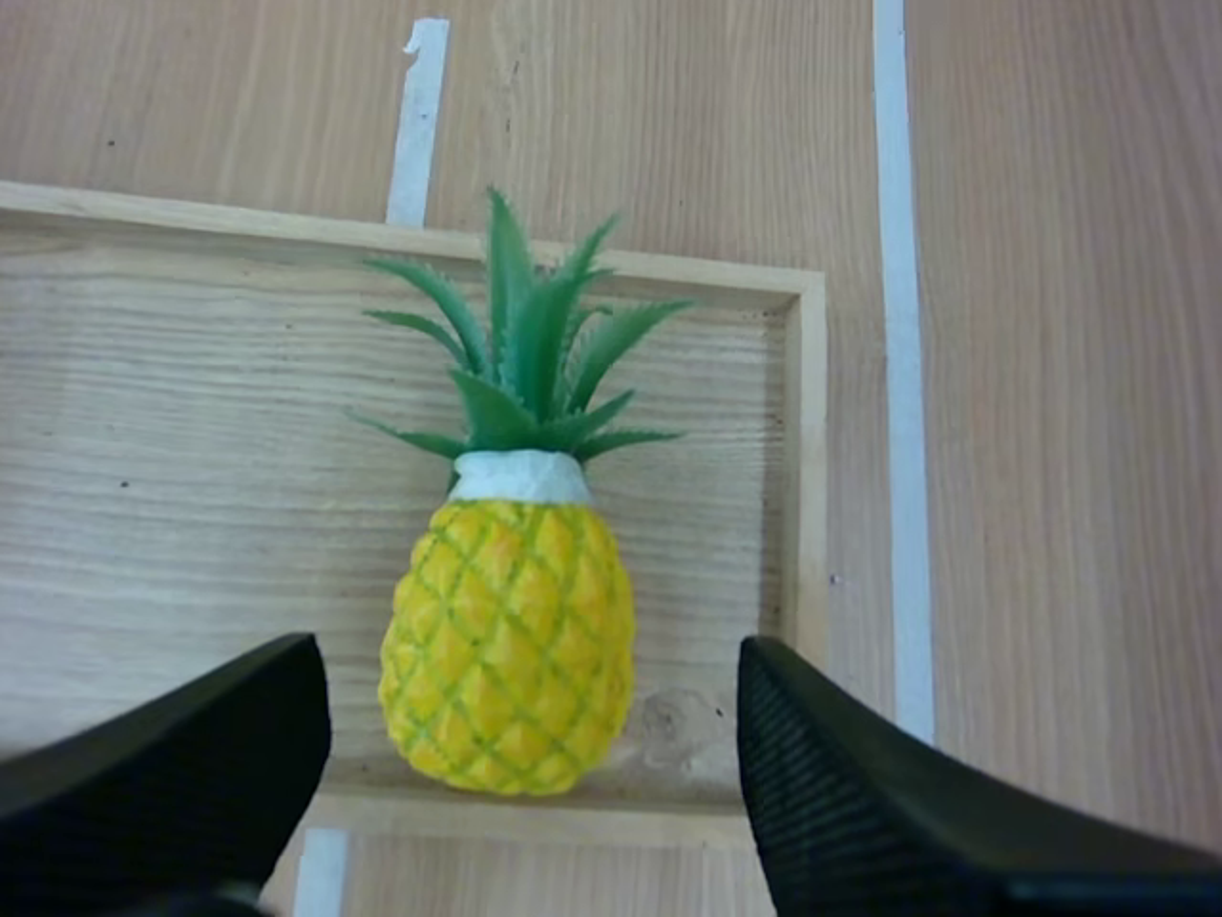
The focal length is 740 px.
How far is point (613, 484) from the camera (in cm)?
21.4
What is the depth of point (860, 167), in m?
0.253
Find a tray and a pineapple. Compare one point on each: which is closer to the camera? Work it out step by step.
Tray: pixel (174, 461), depth ≈ 20.4 cm
Pineapple: pixel (510, 640), depth ≈ 14.7 cm
Depths: 14.7 < 20.4
Closer: pineapple
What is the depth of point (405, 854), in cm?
19.7
